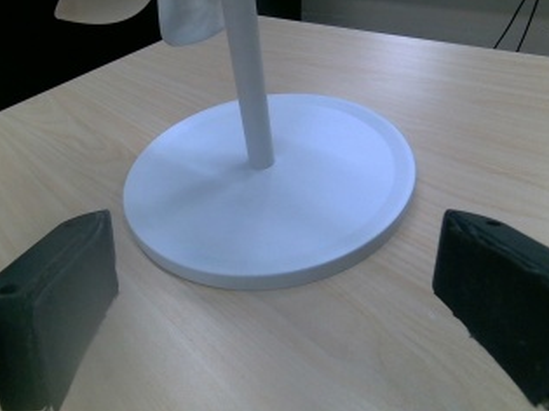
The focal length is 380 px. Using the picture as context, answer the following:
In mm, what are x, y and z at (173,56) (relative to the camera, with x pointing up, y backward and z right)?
(201, -499, -137)

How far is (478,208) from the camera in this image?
24.0cm

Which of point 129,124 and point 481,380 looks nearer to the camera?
point 481,380

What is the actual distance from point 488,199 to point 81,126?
0.37 meters

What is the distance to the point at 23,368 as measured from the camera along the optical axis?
2.31 inches

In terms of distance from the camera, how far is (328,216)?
0.758 ft

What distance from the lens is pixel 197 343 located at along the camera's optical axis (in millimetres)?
188

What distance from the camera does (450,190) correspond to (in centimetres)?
25.4

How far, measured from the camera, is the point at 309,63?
16.87 inches

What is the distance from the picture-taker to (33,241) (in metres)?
0.26

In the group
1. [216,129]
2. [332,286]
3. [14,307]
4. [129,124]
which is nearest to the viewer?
[14,307]

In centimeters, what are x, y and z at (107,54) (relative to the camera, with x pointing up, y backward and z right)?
(29.8, -71.7, -33.0)

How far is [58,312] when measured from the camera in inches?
2.56

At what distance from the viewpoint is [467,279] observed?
86 mm

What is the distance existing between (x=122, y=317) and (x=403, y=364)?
14.4 centimetres

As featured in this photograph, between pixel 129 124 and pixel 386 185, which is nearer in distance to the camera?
pixel 386 185

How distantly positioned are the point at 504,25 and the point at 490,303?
1.38 meters

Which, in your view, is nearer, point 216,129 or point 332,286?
point 332,286

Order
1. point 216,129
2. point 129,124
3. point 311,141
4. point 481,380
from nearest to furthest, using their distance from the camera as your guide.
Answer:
1. point 481,380
2. point 311,141
3. point 216,129
4. point 129,124

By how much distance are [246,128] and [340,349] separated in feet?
0.49

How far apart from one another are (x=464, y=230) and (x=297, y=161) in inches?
7.68

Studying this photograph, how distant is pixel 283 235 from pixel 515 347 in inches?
6.07

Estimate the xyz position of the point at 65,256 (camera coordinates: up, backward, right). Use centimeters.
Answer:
(-1.0, -6.9, -4.0)
